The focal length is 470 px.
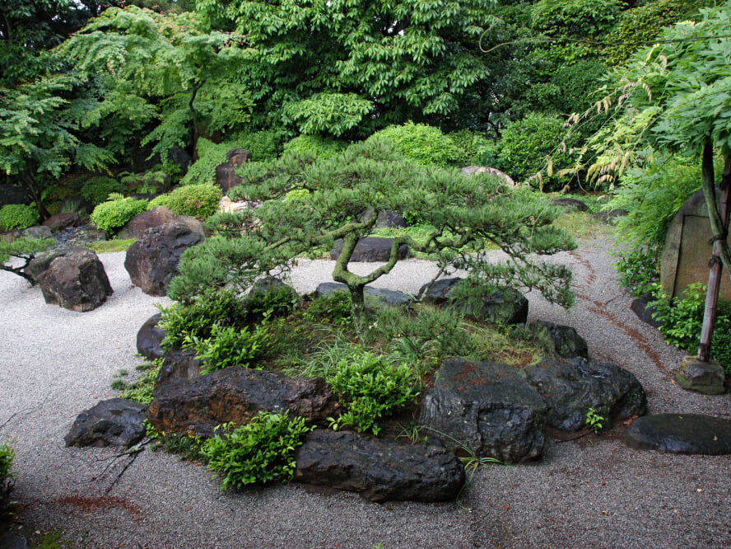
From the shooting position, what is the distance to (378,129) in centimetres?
1272

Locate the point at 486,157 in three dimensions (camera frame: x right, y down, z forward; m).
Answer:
(3.03, -2.90, 11.76)

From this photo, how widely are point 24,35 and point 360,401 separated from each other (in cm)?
1351

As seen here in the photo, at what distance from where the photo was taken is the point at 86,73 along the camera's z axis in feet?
35.4

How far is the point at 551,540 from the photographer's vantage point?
8.02 feet

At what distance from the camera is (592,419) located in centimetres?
341

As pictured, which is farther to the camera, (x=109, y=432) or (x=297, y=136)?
(x=297, y=136)

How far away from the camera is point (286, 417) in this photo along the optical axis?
306 centimetres

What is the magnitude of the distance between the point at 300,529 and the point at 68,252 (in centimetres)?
581

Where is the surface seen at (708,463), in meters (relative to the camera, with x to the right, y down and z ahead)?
(2.13, 1.17, 2.93)

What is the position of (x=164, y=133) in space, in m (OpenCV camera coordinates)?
(-5.57, -3.88, 13.06)

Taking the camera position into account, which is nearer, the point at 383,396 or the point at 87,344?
the point at 383,396

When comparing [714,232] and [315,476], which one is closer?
[315,476]

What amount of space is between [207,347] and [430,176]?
225cm

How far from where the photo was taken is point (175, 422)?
341 centimetres

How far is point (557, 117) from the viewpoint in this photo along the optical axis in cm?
1180

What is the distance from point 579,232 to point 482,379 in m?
6.31

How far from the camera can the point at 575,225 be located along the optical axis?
893cm

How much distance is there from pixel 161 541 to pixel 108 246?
26.8 feet

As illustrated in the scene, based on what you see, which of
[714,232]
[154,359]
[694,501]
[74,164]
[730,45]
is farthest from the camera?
[74,164]

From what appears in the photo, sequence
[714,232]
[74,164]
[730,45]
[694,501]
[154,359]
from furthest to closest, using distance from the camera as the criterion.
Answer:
[74,164] → [154,359] → [714,232] → [730,45] → [694,501]

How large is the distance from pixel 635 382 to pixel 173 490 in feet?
11.1

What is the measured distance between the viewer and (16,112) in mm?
9696
